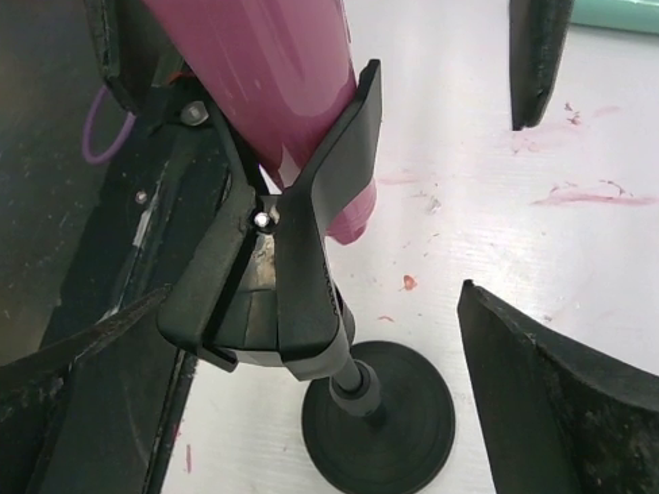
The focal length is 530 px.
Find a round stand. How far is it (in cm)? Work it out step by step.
Position in the image: (380, 458)
Endpoints: (321, 474), (439, 374)
Size in the image = √((439 − 321)² + (474 − 374)²) = 155 px
Real size ≈ 10.8 cm
Distance from the camera = focal length × real size ÷ size in the image = 530 × 10.8 ÷ 155 = 36.9 cm
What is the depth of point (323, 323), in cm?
10.3
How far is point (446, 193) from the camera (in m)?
0.455
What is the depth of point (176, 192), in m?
0.499
